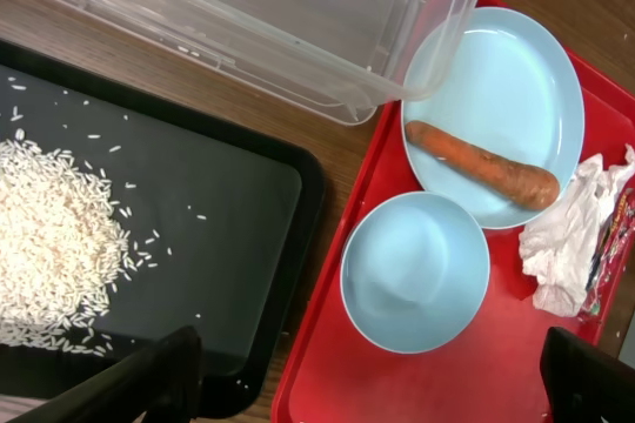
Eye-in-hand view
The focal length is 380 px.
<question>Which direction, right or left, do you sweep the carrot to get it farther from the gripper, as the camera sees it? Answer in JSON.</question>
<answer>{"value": "right"}</answer>
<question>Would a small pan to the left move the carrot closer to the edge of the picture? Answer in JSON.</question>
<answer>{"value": "yes"}</answer>
